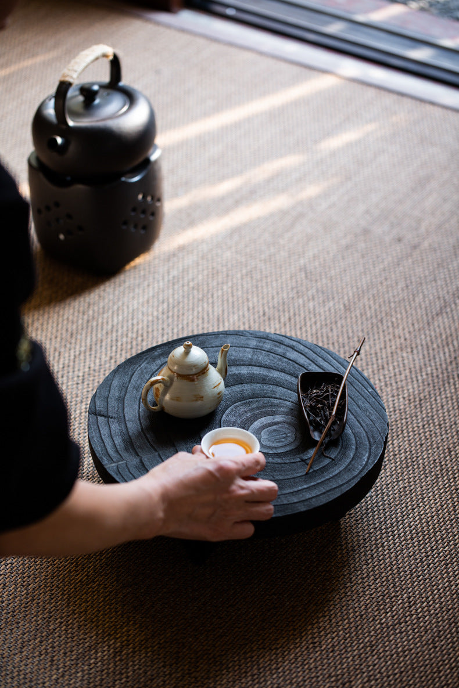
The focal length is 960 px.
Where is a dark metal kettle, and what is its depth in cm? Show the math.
Pixel: (93, 122)
Edge pixels: (52, 170), (125, 85)
Size in pixels = √((125 - 52)² + (170 - 85)²) = 112 px
Physical size ≈ 16.1 cm
Distance from the camera = focal length × physical size / size in pixels = 960 × 16.1 / 112 = 138.0 cm
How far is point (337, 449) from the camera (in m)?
1.05
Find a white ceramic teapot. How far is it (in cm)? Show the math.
Pixel: (187, 383)
Edge pixels: (147, 409), (229, 346)
Size in pixels = √((229 - 147)² + (409 - 346)²) = 103 px
Physical size ≈ 11.4 cm
Distance from the camera = focal length × physical size / size in pixels = 960 × 11.4 / 103 = 106.3 cm
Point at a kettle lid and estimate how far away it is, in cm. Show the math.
Pixel: (95, 103)
Edge pixels: (66, 103), (129, 101)
Size in pixels = √((129 - 66)² + (103 - 101)²) = 63 px
Physical size ≈ 9.0 cm
Distance from the camera = focal length × physical size / size in pixels = 960 × 9.0 / 63 = 137.1 cm
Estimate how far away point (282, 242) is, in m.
1.60
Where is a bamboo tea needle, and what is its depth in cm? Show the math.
Pixel: (336, 403)
Edge pixels: (306, 472), (364, 337)
Size in pixels = √((364 - 306)² + (472 - 337)²) = 147 px
Physical size ≈ 17.1 cm
Distance from the camera = focal length × physical size / size in pixels = 960 × 17.1 / 147 = 111.7 cm
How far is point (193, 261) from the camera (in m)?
1.55
